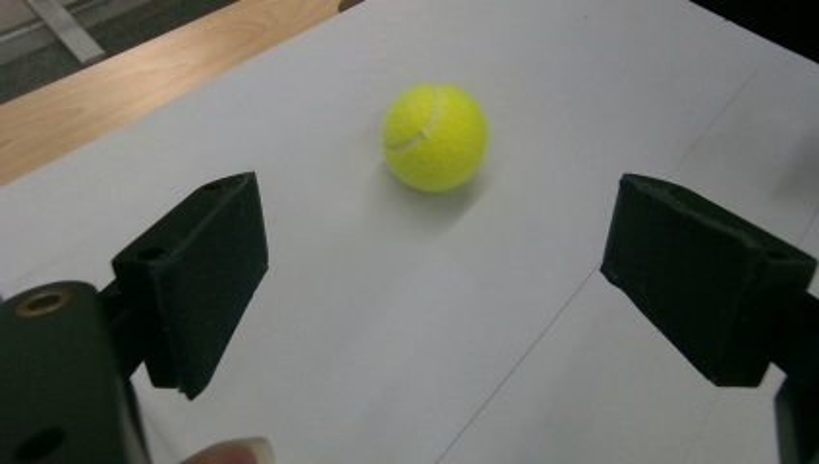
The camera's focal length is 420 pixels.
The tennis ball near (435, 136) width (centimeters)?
6.1 centimeters.

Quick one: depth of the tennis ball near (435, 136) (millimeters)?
234 millimeters.

